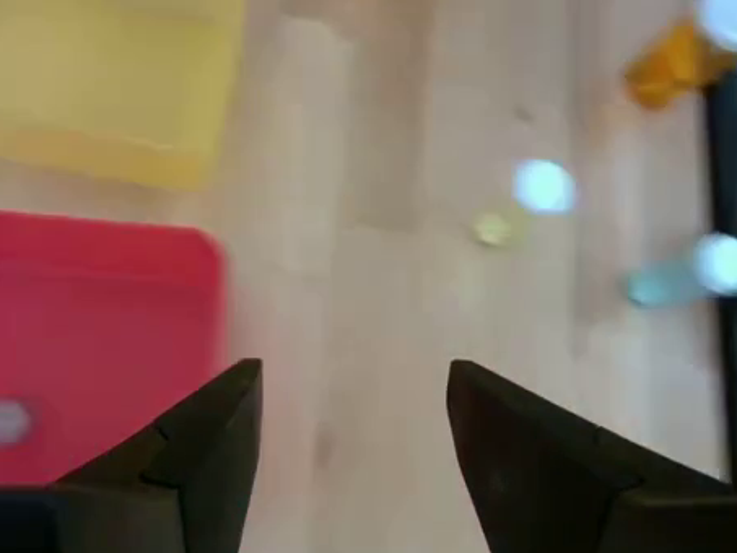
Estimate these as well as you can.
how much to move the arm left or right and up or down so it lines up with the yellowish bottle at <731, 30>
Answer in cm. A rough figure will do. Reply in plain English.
Move 22 centimeters right and 10 centimeters up to align with the yellowish bottle at <731, 30>.
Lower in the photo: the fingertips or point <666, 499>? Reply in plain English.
In the photo, point <666, 499> appears lower than the fingertips.
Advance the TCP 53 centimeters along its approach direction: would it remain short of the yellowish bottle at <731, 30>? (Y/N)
N
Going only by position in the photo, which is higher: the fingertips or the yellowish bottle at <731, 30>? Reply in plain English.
The yellowish bottle at <731, 30> is higher in the photo.
